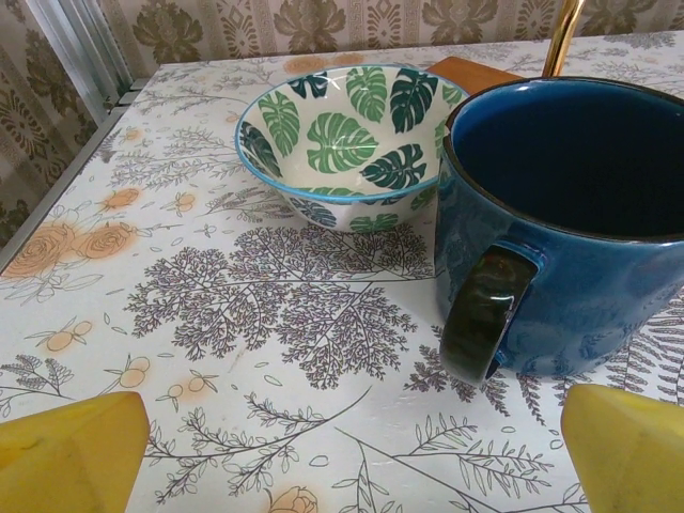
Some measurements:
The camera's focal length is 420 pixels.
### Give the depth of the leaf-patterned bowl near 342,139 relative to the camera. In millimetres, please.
Its depth is about 257 millimetres.

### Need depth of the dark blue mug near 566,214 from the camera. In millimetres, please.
That's 190 millimetres.

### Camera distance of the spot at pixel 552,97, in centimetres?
About 15.9 centimetres.

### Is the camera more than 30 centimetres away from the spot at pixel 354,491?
no

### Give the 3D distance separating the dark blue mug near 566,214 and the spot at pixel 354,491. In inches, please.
~5.8 inches

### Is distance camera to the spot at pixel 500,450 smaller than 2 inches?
no

